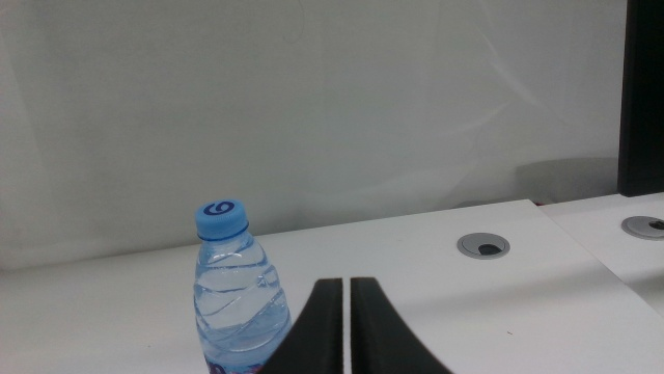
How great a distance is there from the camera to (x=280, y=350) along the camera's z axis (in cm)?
8.4

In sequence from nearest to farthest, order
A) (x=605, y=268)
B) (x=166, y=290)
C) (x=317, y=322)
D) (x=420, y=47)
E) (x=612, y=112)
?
(x=317, y=322), (x=605, y=268), (x=166, y=290), (x=420, y=47), (x=612, y=112)

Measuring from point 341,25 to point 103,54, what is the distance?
0.26 meters

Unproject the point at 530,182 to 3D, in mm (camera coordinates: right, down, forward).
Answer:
(289, -10, 662)

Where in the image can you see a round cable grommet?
(482,246)

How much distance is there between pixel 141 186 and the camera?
1.892ft

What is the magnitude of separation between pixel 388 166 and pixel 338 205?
84 millimetres

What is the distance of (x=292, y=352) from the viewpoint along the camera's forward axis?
8.0cm

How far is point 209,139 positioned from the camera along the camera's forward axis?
567 mm

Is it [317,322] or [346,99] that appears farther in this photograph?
[346,99]

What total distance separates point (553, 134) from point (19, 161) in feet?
2.20

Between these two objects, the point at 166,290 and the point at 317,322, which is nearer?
the point at 317,322

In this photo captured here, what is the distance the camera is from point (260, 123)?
1.866 ft

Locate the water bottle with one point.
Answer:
(238, 301)

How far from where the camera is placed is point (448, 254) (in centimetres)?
52.4

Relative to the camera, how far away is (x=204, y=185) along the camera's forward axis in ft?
1.93

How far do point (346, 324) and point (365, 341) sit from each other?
199 millimetres

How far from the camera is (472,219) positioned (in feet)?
1.97

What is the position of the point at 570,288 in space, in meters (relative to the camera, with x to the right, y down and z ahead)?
(0.227, 0.092, 0.437)
